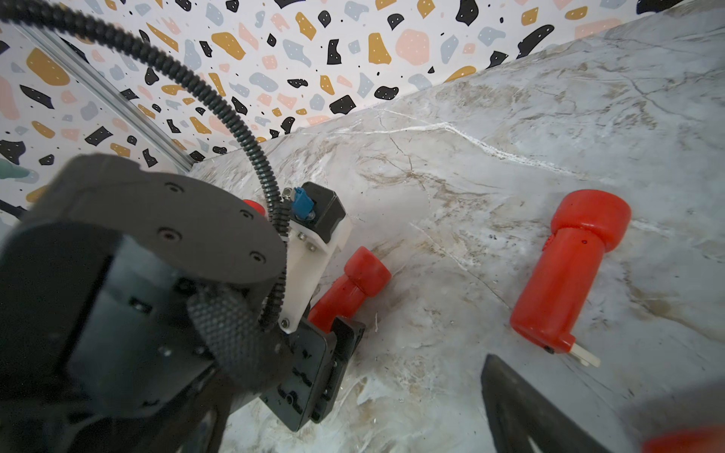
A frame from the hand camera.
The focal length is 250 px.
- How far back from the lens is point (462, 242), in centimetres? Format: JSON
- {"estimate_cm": 27.1}
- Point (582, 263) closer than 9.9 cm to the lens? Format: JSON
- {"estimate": false}
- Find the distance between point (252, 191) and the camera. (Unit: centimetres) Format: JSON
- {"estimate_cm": 51.6}
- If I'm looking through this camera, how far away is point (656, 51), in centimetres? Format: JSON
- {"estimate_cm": 30.2}
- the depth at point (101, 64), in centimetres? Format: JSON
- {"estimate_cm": 57.6}
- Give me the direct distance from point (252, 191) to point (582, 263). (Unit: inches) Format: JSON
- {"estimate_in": 20.1}
